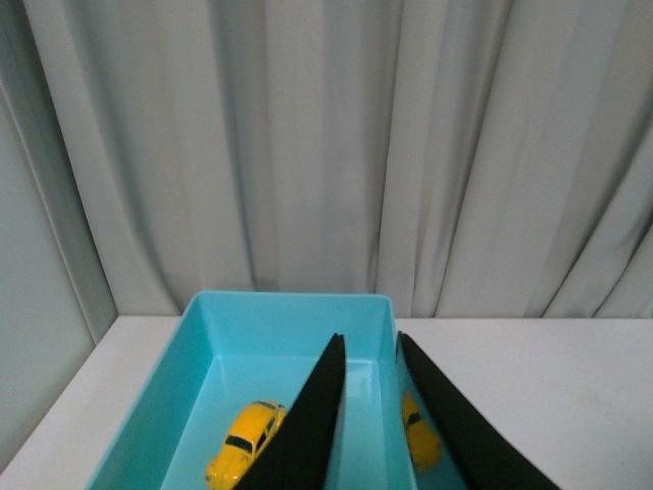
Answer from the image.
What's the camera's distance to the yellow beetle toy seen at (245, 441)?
37.1cm.
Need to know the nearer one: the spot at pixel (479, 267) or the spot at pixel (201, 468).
The spot at pixel (201, 468).
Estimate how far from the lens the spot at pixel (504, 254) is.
52.8cm.
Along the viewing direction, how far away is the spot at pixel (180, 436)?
43.0cm.
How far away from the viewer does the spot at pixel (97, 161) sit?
45.3cm.
